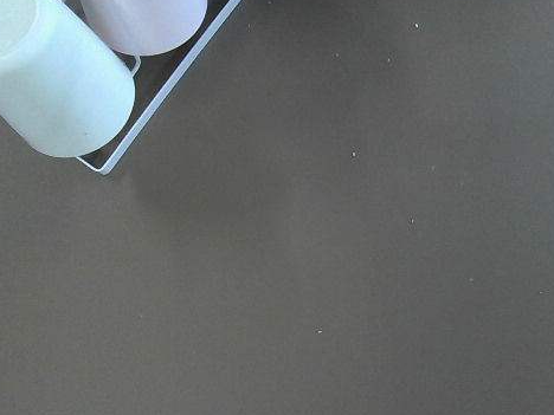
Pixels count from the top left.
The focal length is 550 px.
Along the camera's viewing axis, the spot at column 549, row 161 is 405 millimetres out.
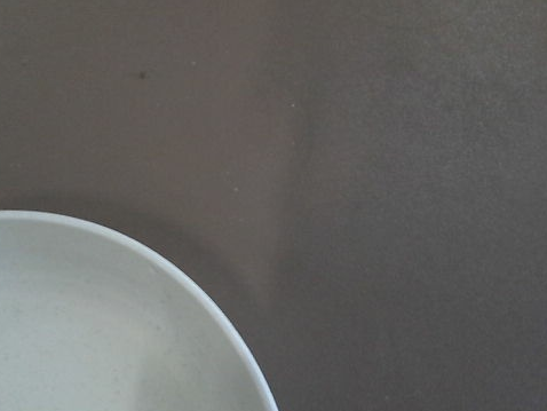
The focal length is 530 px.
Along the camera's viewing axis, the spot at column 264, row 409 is 148 millimetres out.
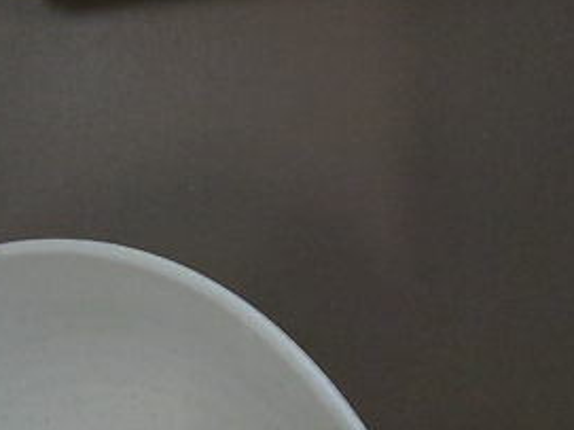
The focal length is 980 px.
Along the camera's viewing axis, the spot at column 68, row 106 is 319 millimetres out.
